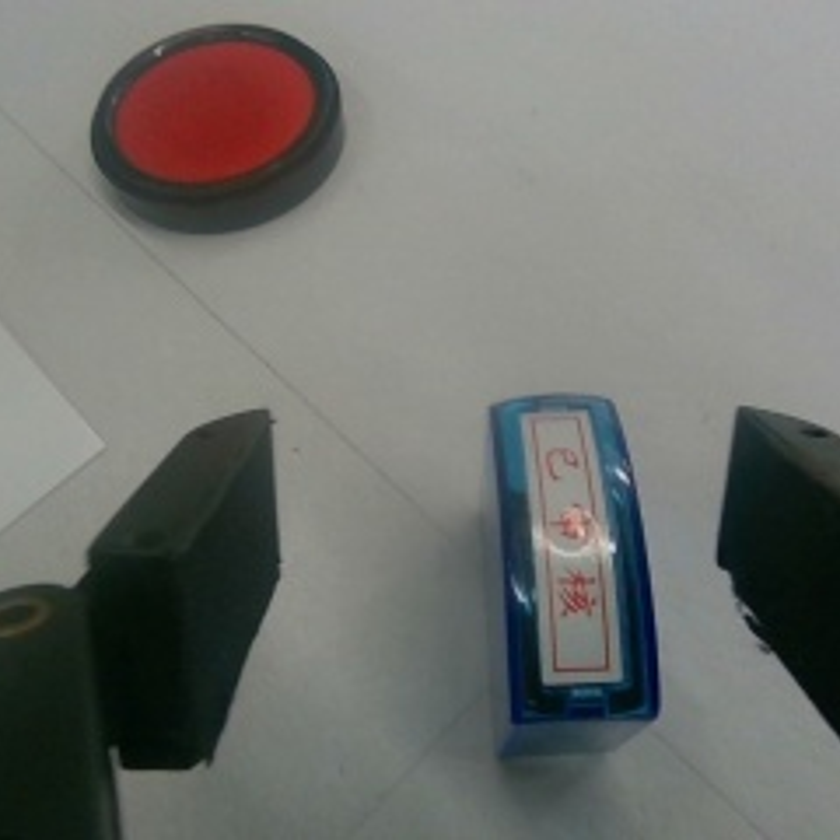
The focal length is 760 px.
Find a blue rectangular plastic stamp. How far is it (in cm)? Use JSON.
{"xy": [575, 680], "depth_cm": 9.6}
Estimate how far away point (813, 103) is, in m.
0.213
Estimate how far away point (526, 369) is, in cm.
17.9
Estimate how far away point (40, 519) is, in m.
0.169
